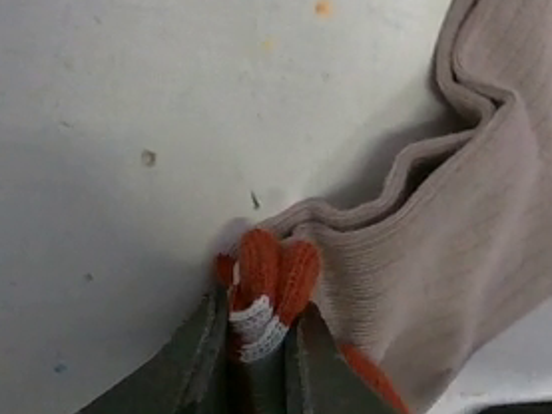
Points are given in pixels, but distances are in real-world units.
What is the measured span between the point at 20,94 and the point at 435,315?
0.113 m

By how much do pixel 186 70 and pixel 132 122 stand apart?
0.013 meters

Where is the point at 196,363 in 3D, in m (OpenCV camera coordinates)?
(-0.011, 0.021, 0.106)

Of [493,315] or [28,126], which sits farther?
[493,315]

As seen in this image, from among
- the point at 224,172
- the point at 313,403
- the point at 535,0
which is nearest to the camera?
the point at 313,403

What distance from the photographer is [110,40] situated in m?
0.125

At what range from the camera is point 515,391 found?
0.244 m

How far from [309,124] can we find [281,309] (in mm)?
37

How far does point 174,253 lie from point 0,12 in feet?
0.175

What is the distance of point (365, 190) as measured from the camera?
171mm

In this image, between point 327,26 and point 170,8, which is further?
point 327,26

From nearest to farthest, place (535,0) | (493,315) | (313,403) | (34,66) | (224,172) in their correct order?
(313,403)
(34,66)
(224,172)
(535,0)
(493,315)

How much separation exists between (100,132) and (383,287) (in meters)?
0.074

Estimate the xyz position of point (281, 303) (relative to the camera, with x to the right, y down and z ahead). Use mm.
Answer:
(1, 18, 148)

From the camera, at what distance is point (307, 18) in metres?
0.147

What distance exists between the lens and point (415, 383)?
0.196m

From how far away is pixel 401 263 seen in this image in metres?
0.171

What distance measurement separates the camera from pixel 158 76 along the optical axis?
132mm

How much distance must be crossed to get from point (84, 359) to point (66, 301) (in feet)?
0.043

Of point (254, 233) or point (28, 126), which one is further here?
point (254, 233)

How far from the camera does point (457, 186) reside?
17.5 cm

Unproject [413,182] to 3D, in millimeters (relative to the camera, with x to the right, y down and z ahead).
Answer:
(31, -5, 174)

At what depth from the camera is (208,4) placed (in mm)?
133
